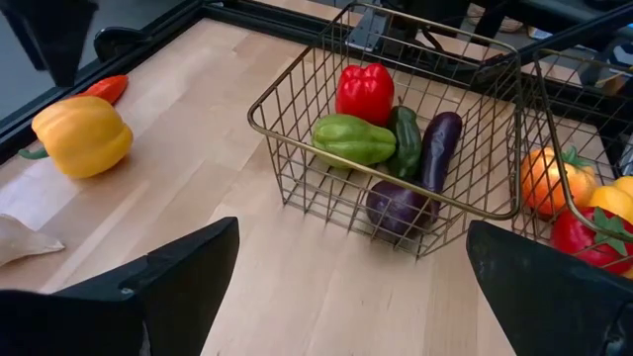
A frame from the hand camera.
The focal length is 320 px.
> From the wrist camera's view, which side of the yellow pepper near (x=80, y=128) faces away from the gripper: right or left?
a) left
b) right
a)
> With pixel columns counted from the left edge, is the centre column minus the yellow pepper near (x=80, y=128)'s column positive or negative?
a) positive
b) negative
a)
